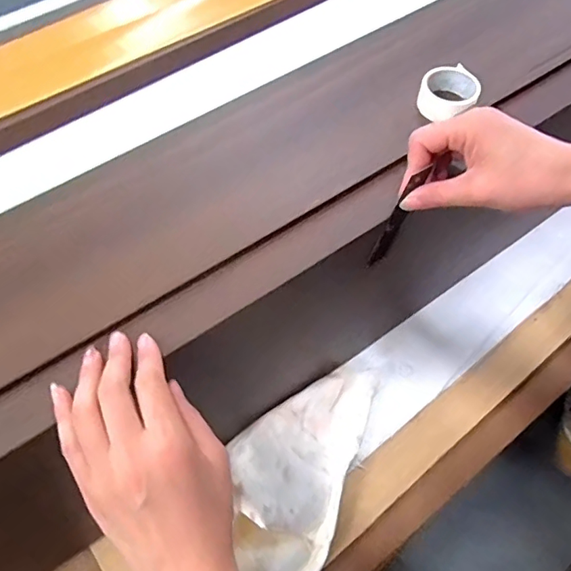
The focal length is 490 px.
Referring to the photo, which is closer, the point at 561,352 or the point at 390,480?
the point at 390,480

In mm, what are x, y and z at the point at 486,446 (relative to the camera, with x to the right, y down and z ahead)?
(258, 207, 631)

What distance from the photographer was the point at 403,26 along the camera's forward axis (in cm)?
95.7

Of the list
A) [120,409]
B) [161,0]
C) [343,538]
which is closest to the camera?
[120,409]

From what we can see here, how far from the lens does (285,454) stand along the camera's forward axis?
0.559 meters

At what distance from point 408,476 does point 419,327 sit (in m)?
0.199

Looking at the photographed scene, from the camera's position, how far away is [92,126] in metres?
1.151

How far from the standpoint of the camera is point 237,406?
0.600m

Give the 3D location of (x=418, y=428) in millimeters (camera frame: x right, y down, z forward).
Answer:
(165, 177, 611)

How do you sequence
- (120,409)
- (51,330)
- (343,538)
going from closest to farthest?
1. (120,409)
2. (343,538)
3. (51,330)

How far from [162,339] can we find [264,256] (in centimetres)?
9.8

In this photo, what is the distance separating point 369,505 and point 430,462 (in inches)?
3.81

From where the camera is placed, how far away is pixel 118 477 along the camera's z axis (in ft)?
0.894

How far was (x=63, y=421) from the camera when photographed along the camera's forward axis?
29.6 cm

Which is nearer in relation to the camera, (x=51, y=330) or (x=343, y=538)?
(x=343, y=538)

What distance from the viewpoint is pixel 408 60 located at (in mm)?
967

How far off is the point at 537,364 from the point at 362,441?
26.8 centimetres

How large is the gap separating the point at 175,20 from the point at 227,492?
108.5 cm

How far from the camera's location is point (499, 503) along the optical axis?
2.517ft

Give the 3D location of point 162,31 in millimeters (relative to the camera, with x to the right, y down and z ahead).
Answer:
(-272, -564, 1093)

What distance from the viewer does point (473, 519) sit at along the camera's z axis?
29.80 inches

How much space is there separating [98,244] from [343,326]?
422 millimetres

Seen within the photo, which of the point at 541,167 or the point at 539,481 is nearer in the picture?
the point at 541,167
